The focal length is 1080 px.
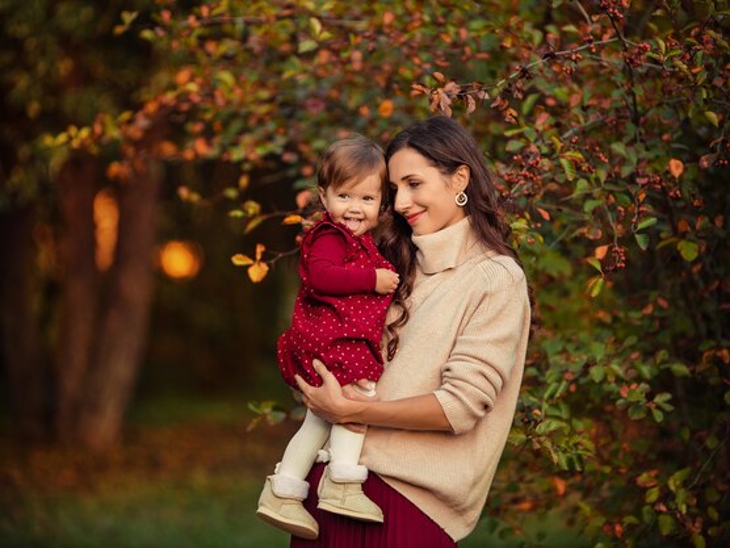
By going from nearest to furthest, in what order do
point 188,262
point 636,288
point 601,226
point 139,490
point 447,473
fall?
point 447,473
point 601,226
point 636,288
point 139,490
point 188,262

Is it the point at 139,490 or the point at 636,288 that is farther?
the point at 139,490

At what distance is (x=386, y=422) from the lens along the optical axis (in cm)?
247

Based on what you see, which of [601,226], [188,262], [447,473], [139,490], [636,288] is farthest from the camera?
[188,262]

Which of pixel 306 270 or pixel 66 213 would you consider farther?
pixel 66 213

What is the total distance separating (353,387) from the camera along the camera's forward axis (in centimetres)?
257

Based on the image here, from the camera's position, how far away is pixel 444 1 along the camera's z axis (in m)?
3.85

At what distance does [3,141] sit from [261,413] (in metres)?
6.34

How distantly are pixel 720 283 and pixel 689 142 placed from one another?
481mm

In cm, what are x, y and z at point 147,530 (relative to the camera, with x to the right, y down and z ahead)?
(-155, 182, 767)

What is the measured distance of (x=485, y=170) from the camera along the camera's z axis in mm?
2663

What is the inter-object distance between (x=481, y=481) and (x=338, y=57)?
2188mm

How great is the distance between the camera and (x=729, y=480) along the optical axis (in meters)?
3.65

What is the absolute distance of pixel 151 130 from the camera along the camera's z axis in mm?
9358

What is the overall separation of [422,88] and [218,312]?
12010 millimetres

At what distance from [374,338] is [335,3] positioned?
6.35ft

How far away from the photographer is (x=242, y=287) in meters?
14.5

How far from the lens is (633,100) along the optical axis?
324cm

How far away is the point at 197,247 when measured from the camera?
13.5 meters

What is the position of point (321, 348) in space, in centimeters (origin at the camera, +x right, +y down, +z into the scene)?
(-11, 18, 258)

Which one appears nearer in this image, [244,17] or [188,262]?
[244,17]

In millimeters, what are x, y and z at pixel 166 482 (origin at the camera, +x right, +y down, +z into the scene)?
(-1764, 1851, 9553)

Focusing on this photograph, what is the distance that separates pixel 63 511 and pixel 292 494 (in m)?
6.01
